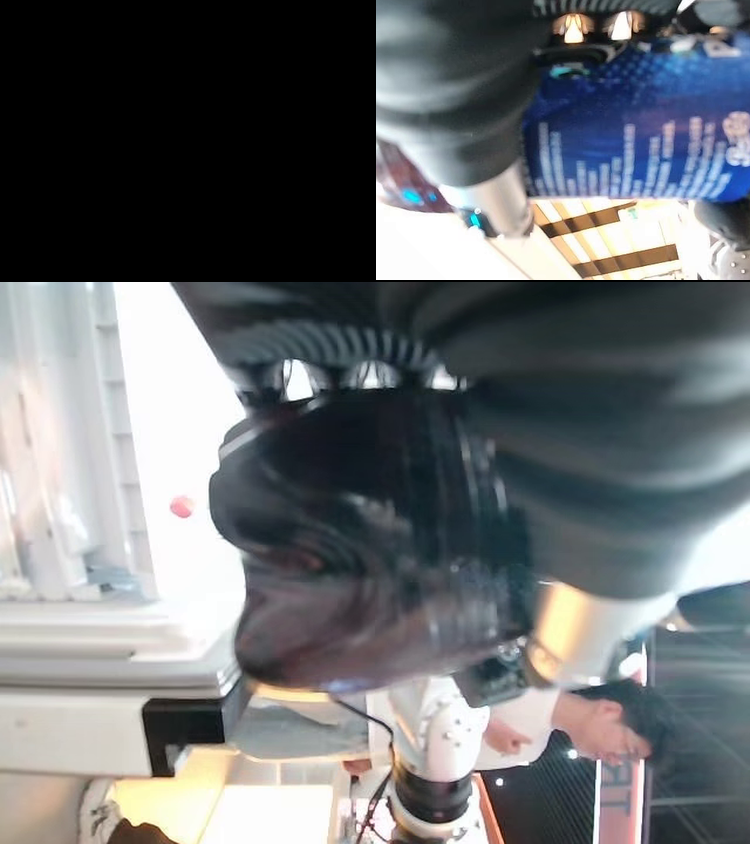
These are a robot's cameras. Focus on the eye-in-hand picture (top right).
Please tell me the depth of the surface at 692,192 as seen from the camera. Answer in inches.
around 3.2 inches

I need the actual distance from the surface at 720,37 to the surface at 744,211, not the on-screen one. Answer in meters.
around 0.076 meters

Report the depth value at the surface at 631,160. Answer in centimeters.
around 8.1 centimeters

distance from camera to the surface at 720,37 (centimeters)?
around 8.9 centimeters

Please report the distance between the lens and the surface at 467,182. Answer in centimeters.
around 7.1 centimeters

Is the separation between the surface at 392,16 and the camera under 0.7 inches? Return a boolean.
false

